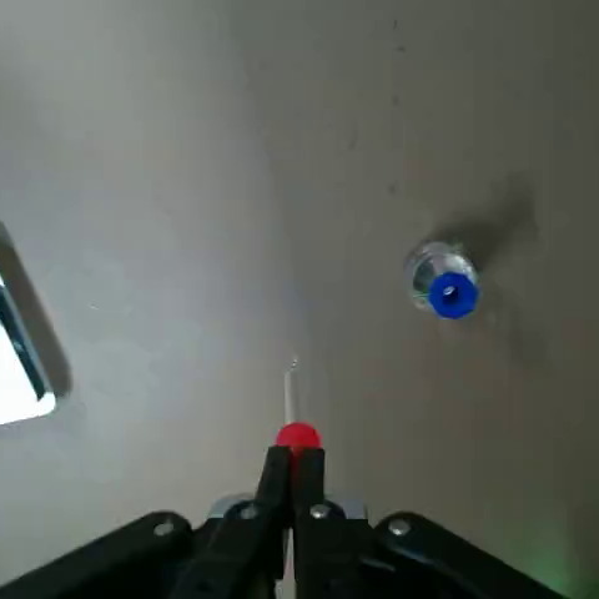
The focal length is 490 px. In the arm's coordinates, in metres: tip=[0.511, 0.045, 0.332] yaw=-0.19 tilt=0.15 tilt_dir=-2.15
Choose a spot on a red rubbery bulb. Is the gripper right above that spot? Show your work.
Red rubbery bulb: pixel (298, 436)
Going straight down, the gripper lands at: (336, 271)
Gap right in the picture ≈ -0.001 m
Gap up in the picture ≈ 0.007 m, ignoring height (the point only appears below the landing spot because of the viewpoint)
Picture right, in the arm's axes = (cos(yaw), sin(yaw)) = (cos(-0.19), sin(-0.19)) = (0.982, -0.189)
Picture up, in the arm's axes = (-sin(yaw), cos(yaw)) = (0.189, 0.982)
Move = gap right × picture right + gap up × picture up = -0.001 × (0.982, -0.189) + 0.007 × (0.189, 0.982) = (0.000, 0.007) m
Goal = tip + move = (0.511, 0.045) + (0.000, 0.007) = (0.511, 0.052) m
Distance to move = √(0.000² + 0.007²) = 0.007 m
Lined up (within 0.02 m)? 0.007 < 0.02, so yes
